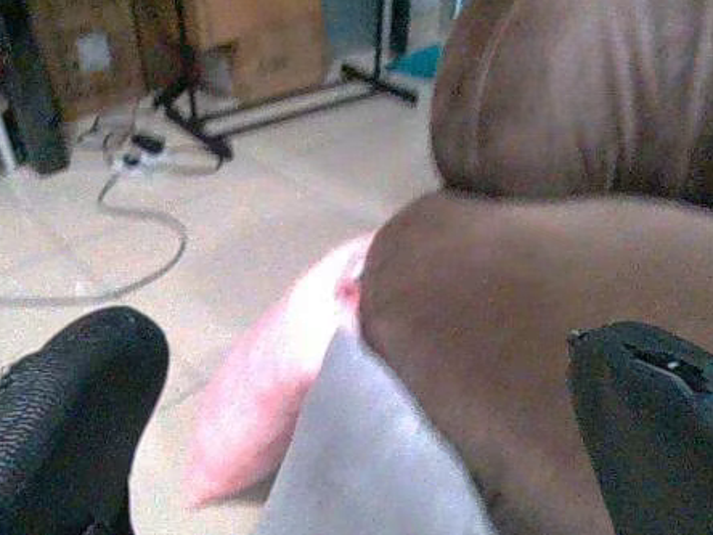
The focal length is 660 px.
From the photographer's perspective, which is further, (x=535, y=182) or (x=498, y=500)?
(x=535, y=182)

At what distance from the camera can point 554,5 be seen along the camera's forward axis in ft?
2.53

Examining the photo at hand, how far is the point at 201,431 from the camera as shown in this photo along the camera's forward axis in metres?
0.92

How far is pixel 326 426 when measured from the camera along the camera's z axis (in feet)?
1.93

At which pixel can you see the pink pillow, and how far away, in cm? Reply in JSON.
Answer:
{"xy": [270, 373], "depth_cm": 79.7}

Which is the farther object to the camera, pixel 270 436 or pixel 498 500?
pixel 270 436

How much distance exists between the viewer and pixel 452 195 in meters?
0.86

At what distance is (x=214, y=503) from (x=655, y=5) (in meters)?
0.85

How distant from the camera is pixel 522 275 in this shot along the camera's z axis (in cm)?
66.7

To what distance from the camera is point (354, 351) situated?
0.65m

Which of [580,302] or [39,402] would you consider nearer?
[39,402]

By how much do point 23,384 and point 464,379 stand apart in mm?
540

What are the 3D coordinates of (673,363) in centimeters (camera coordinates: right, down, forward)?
(3.8, 1.2, 8.2)

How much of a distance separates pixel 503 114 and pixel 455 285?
24.1cm

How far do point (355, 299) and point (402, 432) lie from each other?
0.26m

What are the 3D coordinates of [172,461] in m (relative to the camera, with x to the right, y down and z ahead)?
(-0.283, 0.298, 0.972)

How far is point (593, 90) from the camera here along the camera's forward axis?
79.9 cm

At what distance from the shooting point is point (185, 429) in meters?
1.02
